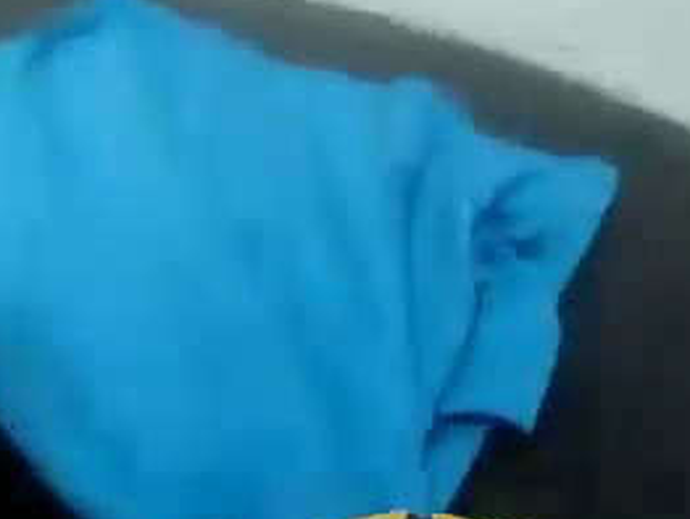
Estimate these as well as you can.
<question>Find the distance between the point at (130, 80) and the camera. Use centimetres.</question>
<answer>Around 31.7cm.</answer>
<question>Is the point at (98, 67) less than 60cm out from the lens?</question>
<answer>Yes.</answer>
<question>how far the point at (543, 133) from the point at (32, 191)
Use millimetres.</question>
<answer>That's roughly 344mm.</answer>
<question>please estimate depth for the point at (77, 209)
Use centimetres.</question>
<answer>Around 21.7cm.</answer>
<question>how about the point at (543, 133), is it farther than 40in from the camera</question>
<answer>No.</answer>
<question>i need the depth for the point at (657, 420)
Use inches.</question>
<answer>It's about 6.7in away.</answer>
